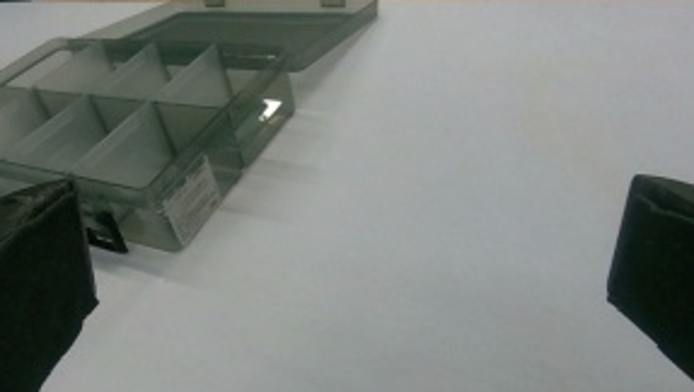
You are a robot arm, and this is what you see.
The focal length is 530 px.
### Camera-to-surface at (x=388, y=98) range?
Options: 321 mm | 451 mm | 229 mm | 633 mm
321 mm

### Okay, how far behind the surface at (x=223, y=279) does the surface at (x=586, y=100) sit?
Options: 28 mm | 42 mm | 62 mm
62 mm

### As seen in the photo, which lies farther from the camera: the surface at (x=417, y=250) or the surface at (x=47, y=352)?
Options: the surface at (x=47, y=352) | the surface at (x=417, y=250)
the surface at (x=417, y=250)

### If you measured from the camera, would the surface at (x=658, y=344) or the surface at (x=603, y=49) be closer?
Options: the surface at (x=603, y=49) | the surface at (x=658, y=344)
the surface at (x=658, y=344)

